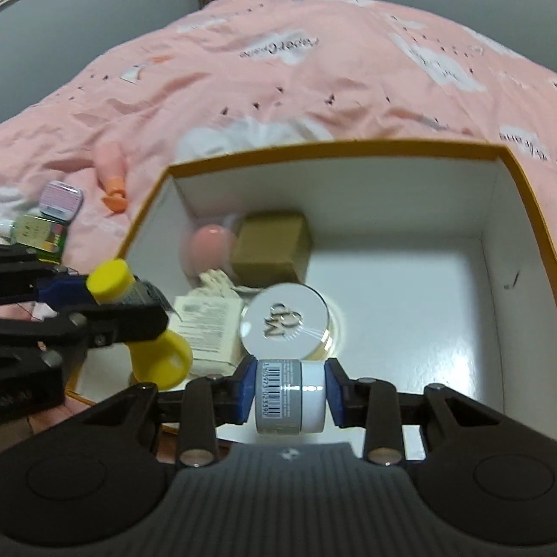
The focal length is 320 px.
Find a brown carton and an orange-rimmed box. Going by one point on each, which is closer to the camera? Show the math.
Brown carton: pixel (273, 250), depth ≈ 27.4 cm
Orange-rimmed box: pixel (546, 240), depth ≈ 14.7 cm
Compare the depths: 14.7 < 27.4
Closer: orange-rimmed box
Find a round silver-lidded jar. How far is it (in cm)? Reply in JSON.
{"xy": [286, 321], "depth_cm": 25.7}
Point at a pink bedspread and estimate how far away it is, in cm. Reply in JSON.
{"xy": [340, 77], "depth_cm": 45.2}
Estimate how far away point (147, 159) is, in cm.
36.6
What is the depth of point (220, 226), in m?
0.30
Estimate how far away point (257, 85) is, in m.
0.44
